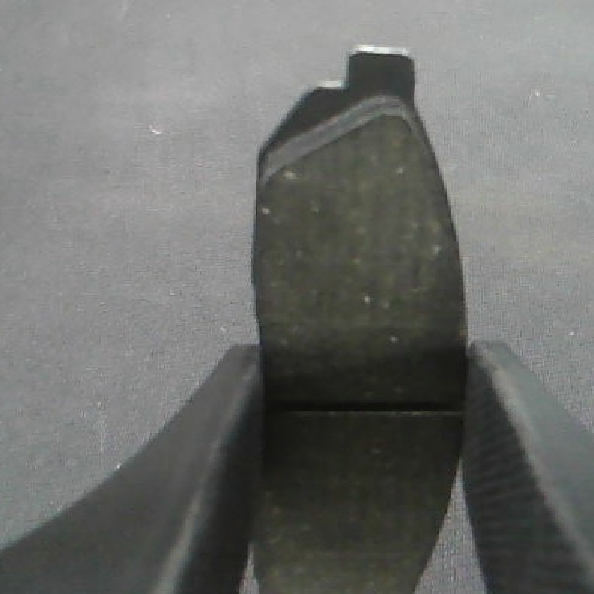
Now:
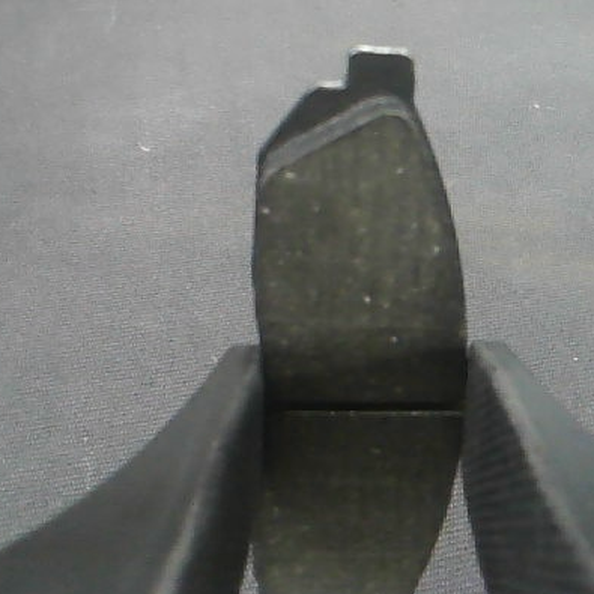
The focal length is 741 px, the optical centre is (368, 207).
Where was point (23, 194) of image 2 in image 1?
[38, 174]
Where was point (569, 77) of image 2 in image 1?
[569, 67]
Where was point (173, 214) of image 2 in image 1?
[183, 194]
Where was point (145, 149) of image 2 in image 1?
[156, 132]
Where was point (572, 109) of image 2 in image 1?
[572, 97]
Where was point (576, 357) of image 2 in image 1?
[572, 332]
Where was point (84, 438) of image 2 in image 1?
[98, 402]
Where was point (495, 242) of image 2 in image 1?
[495, 223]
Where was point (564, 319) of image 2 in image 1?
[561, 296]
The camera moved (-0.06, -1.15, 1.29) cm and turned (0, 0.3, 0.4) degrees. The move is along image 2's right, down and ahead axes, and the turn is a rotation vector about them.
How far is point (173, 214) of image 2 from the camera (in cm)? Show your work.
Match in image 1: (183, 194)
Lens distortion: small
With the camera's turn undone = (183, 194) rotated by (0, -0.3, -0.4) degrees = (179, 195)
Disparity in y = 195 - 214 = -19 px
Pixels from centre = 195 - 207 = -12 px
Depth = (focal length · move down - pixels from centre · move ahead) / disparity = (741 · (-1.15) - (-12) · 1.29) / (-19) = (-852.15 - (-15.48)) / (-19) = -836.67 / (-19) = 44.0 cm
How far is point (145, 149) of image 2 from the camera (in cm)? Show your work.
Match in image 1: (156, 132)
Lens distortion: small
With the camera's turn undone = (156, 132) rotated by (0, -0.3, -0.4) degrees = (151, 133)
Disparity in y = 133 - 149 = -16 px
Pixels from centre = 133 - 207 = -74 px
Depth = (focal length · move down - pixels from centre · move ahead) / disparity = (741 · (-1.15) - (-74) · 1.29) / (-16) = (-852.15 - (-95.46)) / (-16) = -756.69 / (-16) = 47.3 cm
